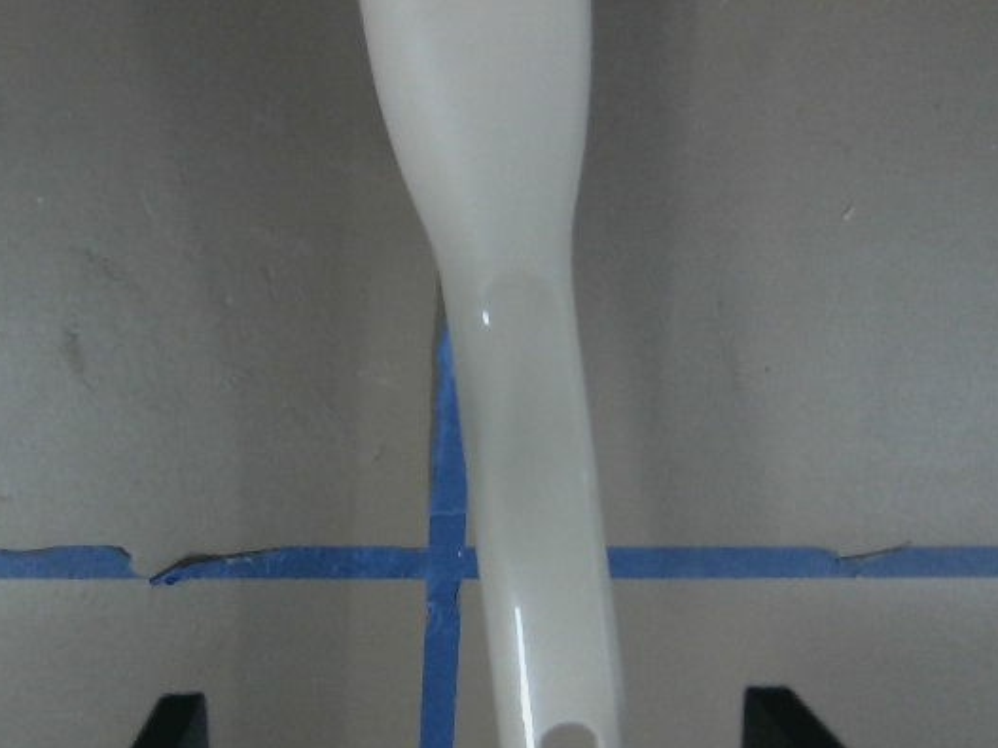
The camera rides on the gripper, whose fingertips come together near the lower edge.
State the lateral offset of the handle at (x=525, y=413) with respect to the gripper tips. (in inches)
0.4 inches right

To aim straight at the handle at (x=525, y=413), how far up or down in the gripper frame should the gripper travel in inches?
2.2 inches up

